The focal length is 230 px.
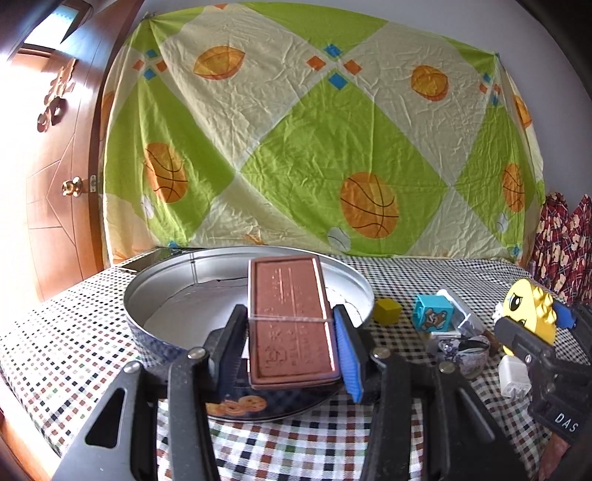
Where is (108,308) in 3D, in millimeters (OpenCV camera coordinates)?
(-270, 82, 251)

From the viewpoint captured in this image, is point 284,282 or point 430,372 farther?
point 284,282

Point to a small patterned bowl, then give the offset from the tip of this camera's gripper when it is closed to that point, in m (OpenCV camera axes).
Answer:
[468,357], offset (0.173, 0.066, 0.019)

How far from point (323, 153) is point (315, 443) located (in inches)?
19.87

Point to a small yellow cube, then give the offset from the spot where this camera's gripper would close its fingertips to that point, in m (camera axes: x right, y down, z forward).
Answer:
(387, 311), offset (0.123, 0.039, 0.129)

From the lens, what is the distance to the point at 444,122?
0.420 meters

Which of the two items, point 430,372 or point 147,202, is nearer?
point 430,372

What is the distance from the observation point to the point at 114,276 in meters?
0.359

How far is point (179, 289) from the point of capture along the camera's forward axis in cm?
30.9

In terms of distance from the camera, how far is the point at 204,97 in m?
0.432

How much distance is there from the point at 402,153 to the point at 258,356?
1.785 feet

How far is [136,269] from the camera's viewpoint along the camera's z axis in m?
0.391

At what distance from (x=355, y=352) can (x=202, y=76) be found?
0.640 m

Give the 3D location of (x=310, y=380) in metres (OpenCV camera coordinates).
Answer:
(0.009, 0.056, 0.089)

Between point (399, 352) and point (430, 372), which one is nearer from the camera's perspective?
point (430, 372)

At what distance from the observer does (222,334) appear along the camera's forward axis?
0.091 meters

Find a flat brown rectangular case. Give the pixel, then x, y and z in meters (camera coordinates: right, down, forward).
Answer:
[291,318], at (0.001, 0.032, 0.108)

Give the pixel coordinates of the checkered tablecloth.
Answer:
(74, 333)

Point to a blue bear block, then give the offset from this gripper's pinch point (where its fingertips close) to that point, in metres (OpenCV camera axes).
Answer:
(433,313), offset (0.152, 0.029, 0.067)

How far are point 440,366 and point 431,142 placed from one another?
1.920ft

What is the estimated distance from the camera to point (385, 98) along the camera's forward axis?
0.419 meters

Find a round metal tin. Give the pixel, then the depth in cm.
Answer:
[148,292], 24.4 cm

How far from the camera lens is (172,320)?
0.800 feet
